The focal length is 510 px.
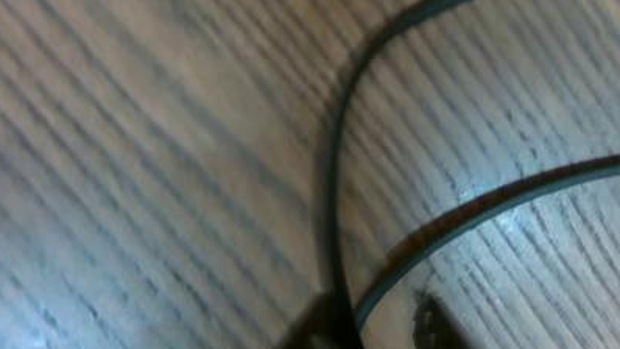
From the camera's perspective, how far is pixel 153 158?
0.413 feet

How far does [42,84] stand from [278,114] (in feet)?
0.18

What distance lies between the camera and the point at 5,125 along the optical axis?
0.416 feet

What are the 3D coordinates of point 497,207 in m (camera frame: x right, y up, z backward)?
(0.046, -0.008, -0.121)

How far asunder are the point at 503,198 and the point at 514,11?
0.05 meters

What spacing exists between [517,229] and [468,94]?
1.44 inches

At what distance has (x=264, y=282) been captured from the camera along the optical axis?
0.13 metres

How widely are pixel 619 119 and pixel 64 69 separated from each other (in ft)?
0.44

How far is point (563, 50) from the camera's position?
115 millimetres

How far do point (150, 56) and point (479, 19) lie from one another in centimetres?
7.8

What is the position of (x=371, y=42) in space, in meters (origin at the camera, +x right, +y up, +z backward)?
(0.015, 0.031, -0.117)

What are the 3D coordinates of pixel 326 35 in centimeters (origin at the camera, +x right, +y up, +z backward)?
(0.4, 3.3, -11.8)

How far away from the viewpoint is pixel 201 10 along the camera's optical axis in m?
0.12

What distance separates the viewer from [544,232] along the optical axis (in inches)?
4.81

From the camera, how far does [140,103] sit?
124 millimetres

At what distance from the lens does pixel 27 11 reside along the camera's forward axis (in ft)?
0.40

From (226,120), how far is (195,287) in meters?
0.04

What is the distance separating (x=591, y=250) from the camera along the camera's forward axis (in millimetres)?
122
